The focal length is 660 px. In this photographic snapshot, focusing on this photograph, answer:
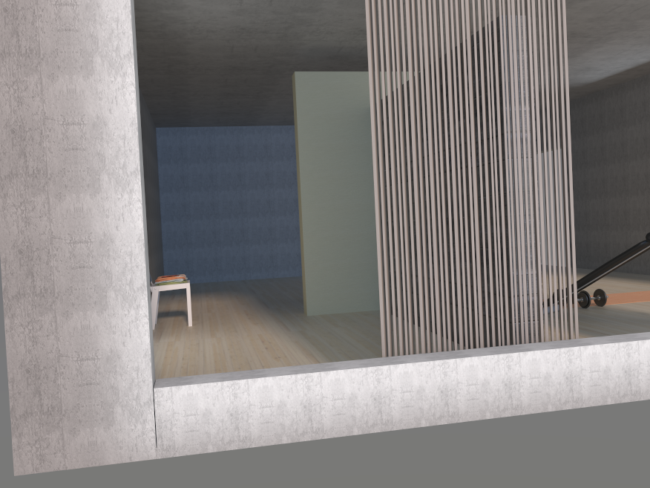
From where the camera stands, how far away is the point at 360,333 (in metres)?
5.59

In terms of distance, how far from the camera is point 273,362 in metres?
4.59

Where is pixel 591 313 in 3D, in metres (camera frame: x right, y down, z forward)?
(2.44, 0.64, 5.96)

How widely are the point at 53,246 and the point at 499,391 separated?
2.16 meters

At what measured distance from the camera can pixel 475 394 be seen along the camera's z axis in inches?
125

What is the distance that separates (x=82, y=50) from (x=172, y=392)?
1.51m

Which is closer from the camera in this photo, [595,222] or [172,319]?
[172,319]

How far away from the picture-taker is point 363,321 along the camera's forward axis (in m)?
6.25

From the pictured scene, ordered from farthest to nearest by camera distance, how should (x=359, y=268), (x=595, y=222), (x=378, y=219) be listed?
(x=595, y=222)
(x=359, y=268)
(x=378, y=219)

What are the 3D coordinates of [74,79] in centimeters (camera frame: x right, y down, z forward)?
(-106, -69, 280)

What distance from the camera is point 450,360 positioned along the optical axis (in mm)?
3156

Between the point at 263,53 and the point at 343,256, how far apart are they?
2302 mm

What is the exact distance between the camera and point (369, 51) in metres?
3.26

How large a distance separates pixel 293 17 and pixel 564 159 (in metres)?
3.18

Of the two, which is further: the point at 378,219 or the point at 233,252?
the point at 233,252

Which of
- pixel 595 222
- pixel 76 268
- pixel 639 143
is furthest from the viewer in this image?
pixel 595 222

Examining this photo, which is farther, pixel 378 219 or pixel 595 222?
pixel 595 222

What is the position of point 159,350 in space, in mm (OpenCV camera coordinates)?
(-1323, 847, 5295)

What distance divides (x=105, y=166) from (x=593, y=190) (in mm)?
9086

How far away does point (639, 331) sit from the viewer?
4.98 meters

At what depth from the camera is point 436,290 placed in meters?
3.36

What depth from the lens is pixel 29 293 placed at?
279cm

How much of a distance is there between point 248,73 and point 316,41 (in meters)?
1.46
